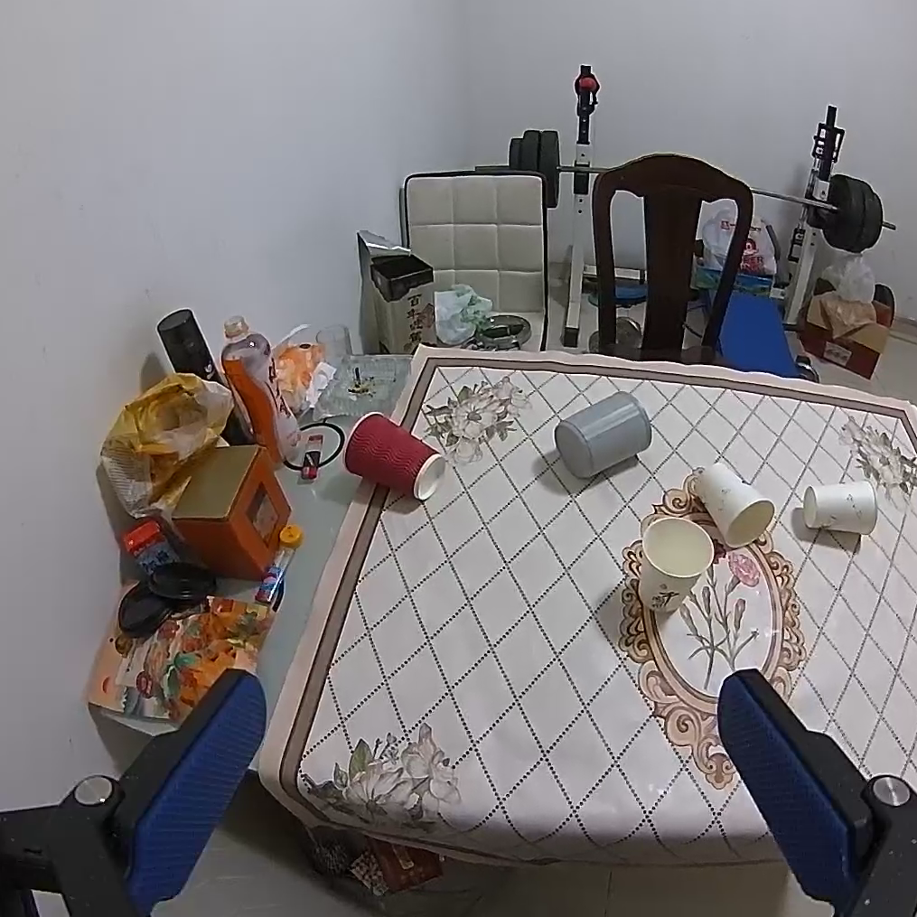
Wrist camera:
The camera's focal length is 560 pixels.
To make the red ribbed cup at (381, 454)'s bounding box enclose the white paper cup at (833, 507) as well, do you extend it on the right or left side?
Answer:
Right
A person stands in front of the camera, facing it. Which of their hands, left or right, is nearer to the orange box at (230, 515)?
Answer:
Right
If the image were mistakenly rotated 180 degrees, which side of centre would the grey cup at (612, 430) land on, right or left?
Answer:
Left
